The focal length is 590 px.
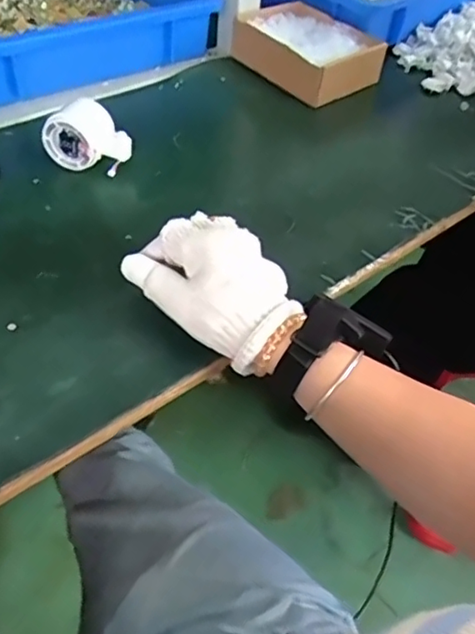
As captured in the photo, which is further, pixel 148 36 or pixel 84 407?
pixel 148 36

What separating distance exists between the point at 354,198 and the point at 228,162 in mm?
146

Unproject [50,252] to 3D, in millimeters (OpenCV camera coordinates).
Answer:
(-167, -58, 527)

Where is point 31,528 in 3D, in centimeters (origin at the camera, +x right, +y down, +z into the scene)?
(-39.3, 40.3, 113.2)

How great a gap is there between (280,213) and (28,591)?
2.882 ft

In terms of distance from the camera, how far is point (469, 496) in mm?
378

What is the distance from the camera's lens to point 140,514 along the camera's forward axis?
1.845ft

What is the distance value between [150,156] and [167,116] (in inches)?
3.27

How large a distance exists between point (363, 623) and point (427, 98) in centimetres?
89.4

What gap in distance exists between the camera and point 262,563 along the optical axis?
1.678 ft

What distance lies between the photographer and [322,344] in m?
0.406

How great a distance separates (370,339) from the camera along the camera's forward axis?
0.445 metres

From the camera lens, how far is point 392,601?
106.1 cm

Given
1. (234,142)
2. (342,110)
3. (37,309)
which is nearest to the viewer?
(37,309)

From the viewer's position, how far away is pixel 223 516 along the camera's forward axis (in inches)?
21.82

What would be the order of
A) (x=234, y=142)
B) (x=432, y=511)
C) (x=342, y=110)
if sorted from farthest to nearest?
(x=342, y=110) → (x=234, y=142) → (x=432, y=511)

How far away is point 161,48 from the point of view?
30.49 inches

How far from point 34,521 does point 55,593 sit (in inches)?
5.41

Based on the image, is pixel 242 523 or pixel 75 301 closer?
pixel 75 301

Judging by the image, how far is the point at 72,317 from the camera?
1.541 feet

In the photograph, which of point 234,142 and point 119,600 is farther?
point 234,142

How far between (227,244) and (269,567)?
28.1 cm

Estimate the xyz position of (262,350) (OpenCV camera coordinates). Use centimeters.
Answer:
(1.7, 2.4, 41.5)
